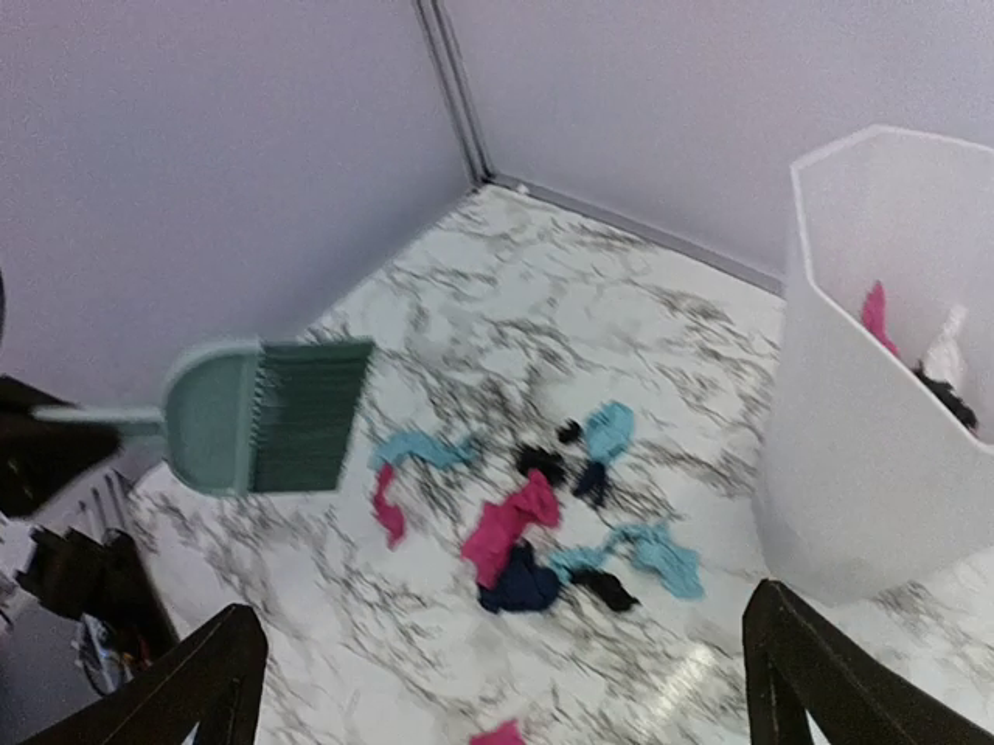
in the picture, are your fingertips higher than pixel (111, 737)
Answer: Yes
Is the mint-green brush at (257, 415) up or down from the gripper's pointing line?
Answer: Down
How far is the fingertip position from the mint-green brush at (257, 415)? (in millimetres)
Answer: Around 217 mm
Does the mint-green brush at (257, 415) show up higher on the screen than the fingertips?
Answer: Yes
